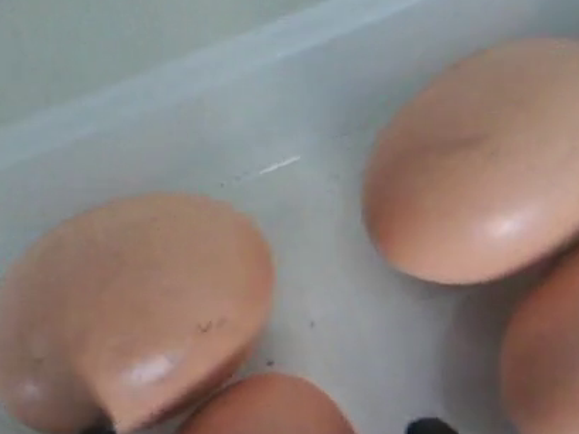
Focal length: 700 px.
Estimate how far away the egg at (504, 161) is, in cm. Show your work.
Actual span ≈ 4.1 cm
Edges: (438, 78), (567, 241)
Apparent span = √((567 - 438)² + (241 - 78)²) = 208 px
Depth = focal length · actual span / apparent span = 700 · 4.1 / 208 = 13.8 cm
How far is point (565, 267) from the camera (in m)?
0.14
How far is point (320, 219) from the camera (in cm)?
16.9
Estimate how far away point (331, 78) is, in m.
0.17
